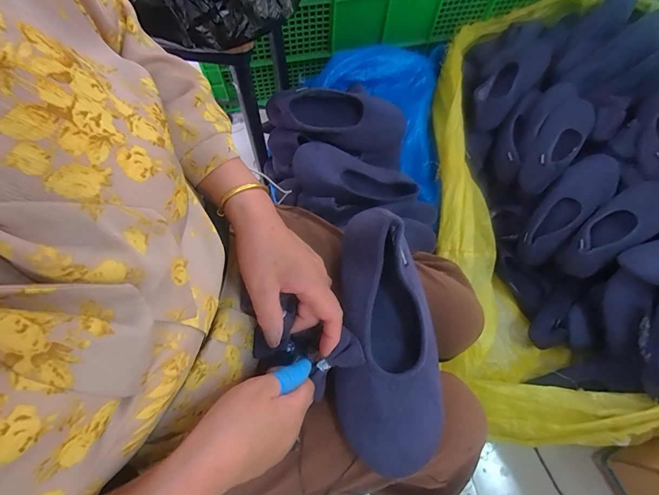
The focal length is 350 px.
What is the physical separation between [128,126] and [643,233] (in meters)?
0.929

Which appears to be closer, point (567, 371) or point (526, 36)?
point (567, 371)

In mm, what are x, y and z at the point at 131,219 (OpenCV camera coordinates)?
(-112, -16, 199)

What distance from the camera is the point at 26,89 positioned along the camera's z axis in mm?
168

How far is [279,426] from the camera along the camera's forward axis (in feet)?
0.896

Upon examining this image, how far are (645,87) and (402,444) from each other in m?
1.070

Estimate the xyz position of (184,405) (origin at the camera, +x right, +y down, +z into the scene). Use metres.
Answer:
(-0.121, 0.132, 0.294)

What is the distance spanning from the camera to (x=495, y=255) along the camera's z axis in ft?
2.815

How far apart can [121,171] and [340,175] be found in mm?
472

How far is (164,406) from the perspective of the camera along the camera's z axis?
0.256 m

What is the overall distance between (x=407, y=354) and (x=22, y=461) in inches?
11.96

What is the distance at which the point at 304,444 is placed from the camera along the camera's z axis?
33.4 centimetres

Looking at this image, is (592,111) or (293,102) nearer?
(293,102)

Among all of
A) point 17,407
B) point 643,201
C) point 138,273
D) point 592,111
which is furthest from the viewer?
point 592,111

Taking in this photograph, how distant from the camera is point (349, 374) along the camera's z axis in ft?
1.120

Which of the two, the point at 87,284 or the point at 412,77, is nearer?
the point at 87,284

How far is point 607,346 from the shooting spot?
0.799 metres

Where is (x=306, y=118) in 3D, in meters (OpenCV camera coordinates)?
(-0.040, -0.226, 0.617)

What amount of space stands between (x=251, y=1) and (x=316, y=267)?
366 millimetres

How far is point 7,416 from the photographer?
0.154m

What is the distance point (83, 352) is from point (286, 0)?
51.3 centimetres

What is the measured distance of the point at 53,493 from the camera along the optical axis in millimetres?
187

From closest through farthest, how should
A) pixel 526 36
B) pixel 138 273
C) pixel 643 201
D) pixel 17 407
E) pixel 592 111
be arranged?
pixel 17 407 → pixel 138 273 → pixel 643 201 → pixel 592 111 → pixel 526 36
